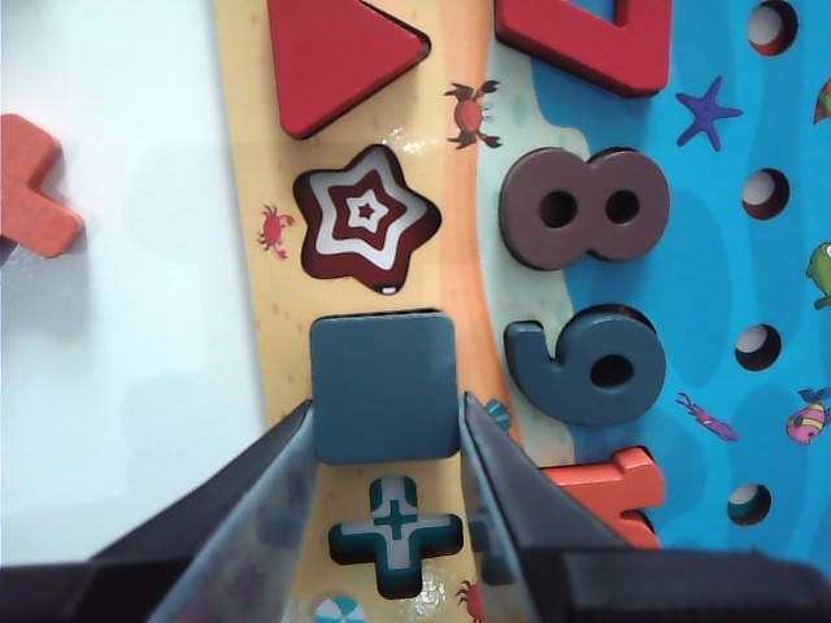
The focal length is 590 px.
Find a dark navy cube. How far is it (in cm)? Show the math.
Pixel: (384, 366)
Endpoints: (381, 315), (388, 460)
Apparent span = √((388 − 381)² + (460 − 315)²) = 145 px
Actual span ≈ 2.8 cm
Depth = focal length × actual span / apparent span = 590 × 2.8 / 145 = 11.4 cm
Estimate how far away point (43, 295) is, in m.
0.136
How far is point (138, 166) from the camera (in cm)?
13.9
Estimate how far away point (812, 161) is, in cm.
13.8
